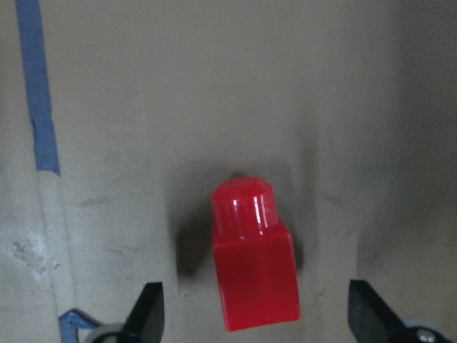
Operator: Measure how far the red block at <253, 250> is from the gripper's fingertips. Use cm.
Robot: 4.1 cm
